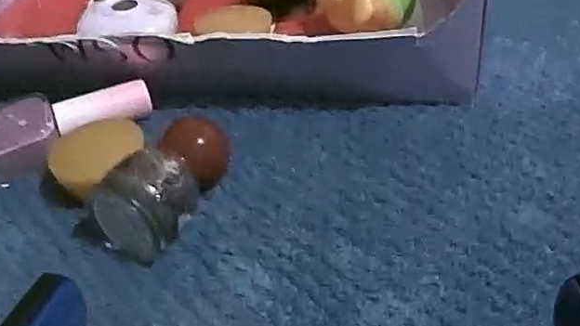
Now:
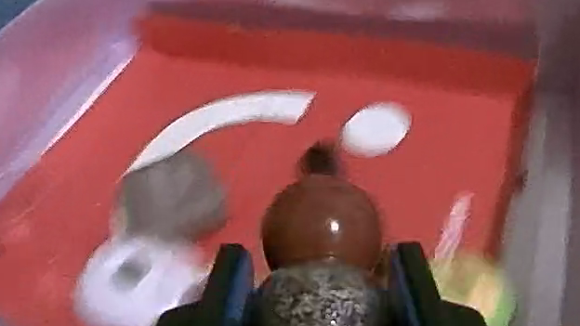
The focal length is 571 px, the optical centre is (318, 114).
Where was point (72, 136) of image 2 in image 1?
out of view
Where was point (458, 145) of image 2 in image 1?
out of view
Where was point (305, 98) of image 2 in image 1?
out of view
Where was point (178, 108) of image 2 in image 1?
out of view
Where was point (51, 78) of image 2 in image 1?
out of view
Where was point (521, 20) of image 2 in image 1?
out of view
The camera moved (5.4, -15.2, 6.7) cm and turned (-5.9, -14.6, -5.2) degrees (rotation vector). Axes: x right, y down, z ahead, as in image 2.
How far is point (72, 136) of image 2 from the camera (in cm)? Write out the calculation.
Match in image 1: out of view, so can't triangulate
Estimated depth ~ 32.5 cm
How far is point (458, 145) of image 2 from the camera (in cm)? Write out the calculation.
Match in image 1: out of view, so can't triangulate
Estimated depth ~ 28.0 cm
